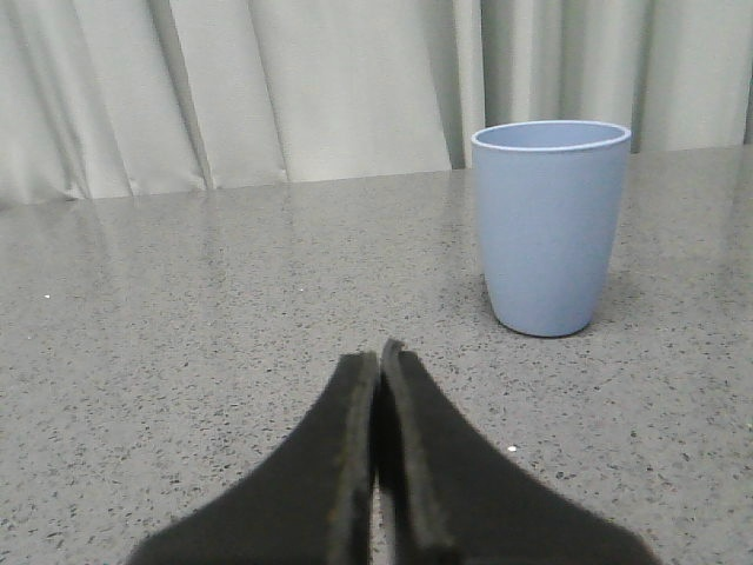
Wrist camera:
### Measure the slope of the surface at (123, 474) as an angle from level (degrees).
0

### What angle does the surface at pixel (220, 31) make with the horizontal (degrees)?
88

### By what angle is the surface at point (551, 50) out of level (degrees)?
89

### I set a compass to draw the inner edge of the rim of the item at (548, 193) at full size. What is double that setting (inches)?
3.0

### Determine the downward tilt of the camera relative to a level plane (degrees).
24

